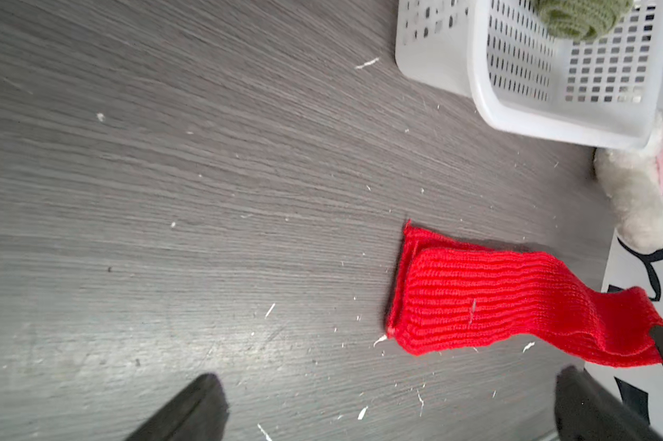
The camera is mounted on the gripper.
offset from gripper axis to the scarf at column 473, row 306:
0.095 metres to the right, 0.176 metres down
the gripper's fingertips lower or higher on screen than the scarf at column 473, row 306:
lower
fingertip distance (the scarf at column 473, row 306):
0.297 metres
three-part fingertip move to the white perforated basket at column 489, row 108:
0.056 metres to the right, 0.042 metres up, 0.122 metres forward
